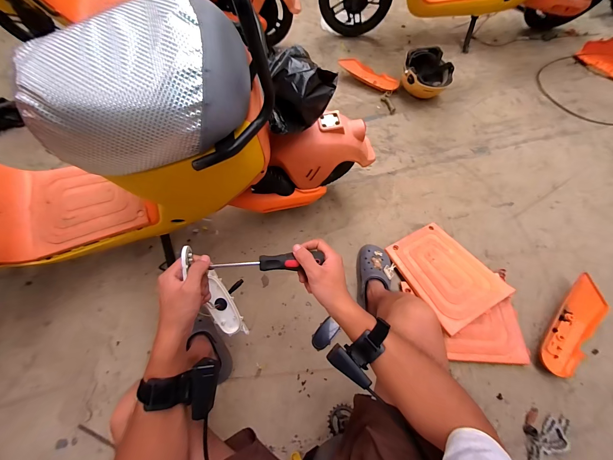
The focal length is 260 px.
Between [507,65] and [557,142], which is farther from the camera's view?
[507,65]

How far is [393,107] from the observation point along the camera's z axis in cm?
125.6

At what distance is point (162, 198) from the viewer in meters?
0.68

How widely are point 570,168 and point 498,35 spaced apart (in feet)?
3.27

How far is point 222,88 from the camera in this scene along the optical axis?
1.289 feet

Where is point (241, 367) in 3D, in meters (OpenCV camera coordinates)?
(-0.200, 0.419, 0.799)

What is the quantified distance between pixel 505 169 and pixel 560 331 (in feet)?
2.10

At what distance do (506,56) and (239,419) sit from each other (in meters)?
2.10

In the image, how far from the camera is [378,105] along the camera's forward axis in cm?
125.9

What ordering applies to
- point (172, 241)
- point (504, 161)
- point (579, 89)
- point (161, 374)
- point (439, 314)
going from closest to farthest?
point (161, 374), point (439, 314), point (172, 241), point (504, 161), point (579, 89)

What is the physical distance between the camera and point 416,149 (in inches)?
45.36

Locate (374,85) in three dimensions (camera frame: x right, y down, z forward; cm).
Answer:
(34.0, -72.1, 130.6)

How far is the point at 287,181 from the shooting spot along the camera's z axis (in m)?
0.76

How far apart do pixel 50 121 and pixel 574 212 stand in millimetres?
1534

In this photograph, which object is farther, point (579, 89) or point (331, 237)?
point (579, 89)

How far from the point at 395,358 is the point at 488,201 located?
94.3 cm

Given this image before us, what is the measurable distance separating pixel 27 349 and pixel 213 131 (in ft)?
3.48

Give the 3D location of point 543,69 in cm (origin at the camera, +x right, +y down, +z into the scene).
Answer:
(126.0, -85.5, 139.1)

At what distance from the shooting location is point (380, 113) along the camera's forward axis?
1.24m

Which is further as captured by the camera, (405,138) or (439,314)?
(405,138)

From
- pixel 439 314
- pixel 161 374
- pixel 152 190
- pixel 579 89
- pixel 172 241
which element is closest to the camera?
pixel 161 374

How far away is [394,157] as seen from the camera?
44.37 inches

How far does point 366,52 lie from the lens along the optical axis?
148.9cm
